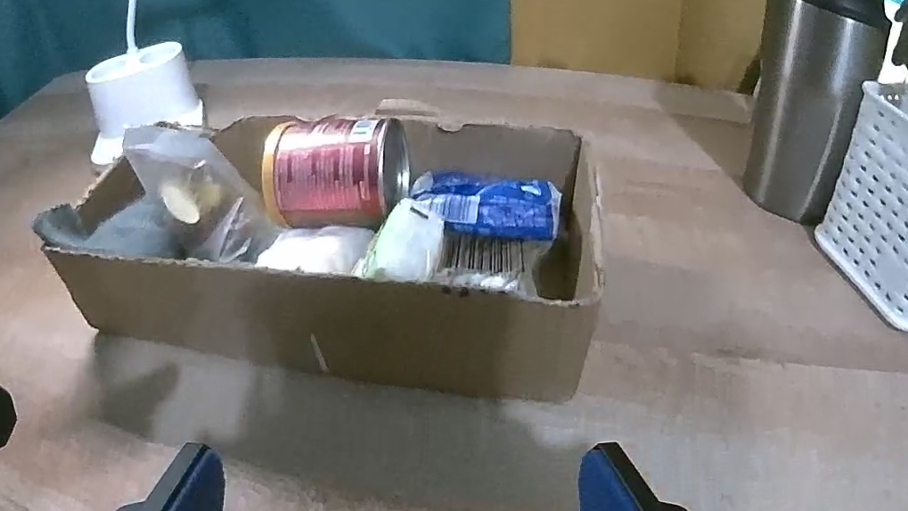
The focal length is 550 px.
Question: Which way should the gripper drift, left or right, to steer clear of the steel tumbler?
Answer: Left.

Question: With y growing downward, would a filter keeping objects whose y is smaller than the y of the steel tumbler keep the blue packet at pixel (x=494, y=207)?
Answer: No.

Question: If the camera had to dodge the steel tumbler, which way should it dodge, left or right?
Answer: Left.

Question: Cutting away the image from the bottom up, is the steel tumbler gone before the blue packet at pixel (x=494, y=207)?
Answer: No.

